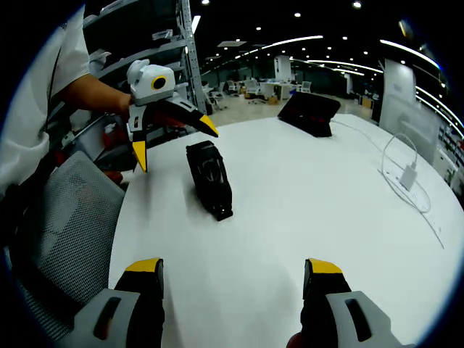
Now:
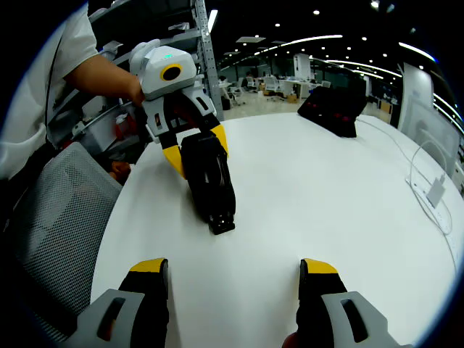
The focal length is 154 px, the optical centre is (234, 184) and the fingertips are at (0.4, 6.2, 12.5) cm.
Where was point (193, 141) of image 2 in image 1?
[196, 149]
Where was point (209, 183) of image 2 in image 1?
[213, 181]
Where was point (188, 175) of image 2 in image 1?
[194, 175]
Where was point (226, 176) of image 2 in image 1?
[224, 175]
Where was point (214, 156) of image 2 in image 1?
[214, 158]
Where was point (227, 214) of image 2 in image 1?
[226, 204]
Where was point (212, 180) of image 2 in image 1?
[214, 178]
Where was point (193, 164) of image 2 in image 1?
[198, 166]
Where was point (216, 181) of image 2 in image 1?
[217, 180]
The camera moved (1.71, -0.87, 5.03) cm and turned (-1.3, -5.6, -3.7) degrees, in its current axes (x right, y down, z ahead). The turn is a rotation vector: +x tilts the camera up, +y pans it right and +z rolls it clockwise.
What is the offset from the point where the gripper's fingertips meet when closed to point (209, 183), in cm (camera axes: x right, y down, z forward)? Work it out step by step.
Match in image 1: (213, 181)
Lens distortion: small
Corrected for the turn = (213, 181) rotated by (1.3, 5.6, 3.7) degrees = (229, 177)
Parallax in x = 229 - 209 = 20 px
Pixels from centre = 229 - 234 = -5 px
Depth = (focal length × move right - pixels from centre × move ahead) / parallax = (154 × 1.71 - (-5) × 5.03) / 20 = (263.34 - (-25.15)) / 20 = 288.49 / 20 = 14.4 cm
Right of the camera = (x - centre x) × depth / focal length = (209 - 234) × 14.4 / 154 = -2.3 cm
Down from the camera = (y - centre y) × depth / focal length = (183 - 184) × 14.4 / 154 = -0.1 cm
From the fingertips = (right, down, depth) - fingertips = (-2.3, -0.1, 14.4) - (0.4, 6.2, 12.5) = (-2.7, -6.3, 1.9) cm
Between the fingers? no
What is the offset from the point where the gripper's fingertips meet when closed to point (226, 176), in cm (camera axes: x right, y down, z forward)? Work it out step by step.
Match in image 1: (224, 175)
Lens distortion: small
Corrected for the turn = (224, 175) rotated by (1.3, 5.6, 3.7) degrees = (240, 171)
Parallax in x = 240 - 226 = 14 px
Pixels from centre = 240 - 234 = 6 px
Depth = (focal length × move right - pixels from centre × move ahead) / parallax = (154 × 1.71 - 6 × 5.03) / 14 = (263.34 - 30.18) / 14 = 233.16 / 14 = 16.7 cm
Right of the camera = (x - centre x) × depth / focal length = (226 - 234) × 16.7 / 154 = -0.9 cm
Down from the camera = (y - centre y) × depth / focal length = (176 - 184) × 16.7 / 154 = -0.9 cm
From the fingertips = (right, down, depth) - fingertips = (-0.9, -0.9, 16.7) - (0.4, 6.2, 12.5) = (-1.3, -7.1, 4.2) cm
Between the fingers? no
